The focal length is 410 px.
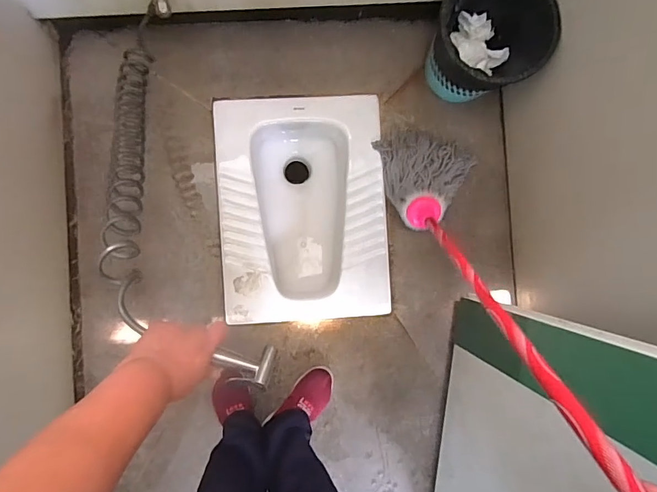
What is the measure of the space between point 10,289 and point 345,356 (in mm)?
741

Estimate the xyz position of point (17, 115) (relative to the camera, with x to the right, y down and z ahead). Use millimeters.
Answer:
(-616, -258, 762)

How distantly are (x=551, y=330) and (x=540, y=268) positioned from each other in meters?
0.336

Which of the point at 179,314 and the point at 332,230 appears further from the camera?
the point at 332,230

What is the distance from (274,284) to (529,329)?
22.15 inches

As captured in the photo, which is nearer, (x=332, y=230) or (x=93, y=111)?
(x=93, y=111)

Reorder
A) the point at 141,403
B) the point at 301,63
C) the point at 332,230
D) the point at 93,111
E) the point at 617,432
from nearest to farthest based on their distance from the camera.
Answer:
the point at 141,403, the point at 617,432, the point at 93,111, the point at 301,63, the point at 332,230

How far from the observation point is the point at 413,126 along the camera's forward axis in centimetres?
109.4

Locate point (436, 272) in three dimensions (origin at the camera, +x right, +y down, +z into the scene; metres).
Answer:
(0.270, 0.065, 1.084)

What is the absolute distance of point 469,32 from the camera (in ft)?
3.233

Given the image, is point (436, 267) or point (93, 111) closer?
point (93, 111)

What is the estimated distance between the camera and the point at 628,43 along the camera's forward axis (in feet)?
2.399

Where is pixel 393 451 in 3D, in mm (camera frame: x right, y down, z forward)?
(158, 517, 1082)

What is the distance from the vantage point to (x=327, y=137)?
3.675 feet

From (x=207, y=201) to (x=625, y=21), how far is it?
0.891 m

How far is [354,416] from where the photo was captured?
42.11 inches

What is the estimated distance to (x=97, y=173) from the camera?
37.53 inches

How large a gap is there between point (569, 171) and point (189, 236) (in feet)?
2.830

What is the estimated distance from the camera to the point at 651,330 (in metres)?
0.717

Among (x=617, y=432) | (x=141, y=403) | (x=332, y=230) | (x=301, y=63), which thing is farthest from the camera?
(x=332, y=230)

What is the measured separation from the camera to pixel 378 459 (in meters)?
1.075

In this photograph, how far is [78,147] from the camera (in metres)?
0.943

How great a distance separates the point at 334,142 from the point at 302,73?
0.194m
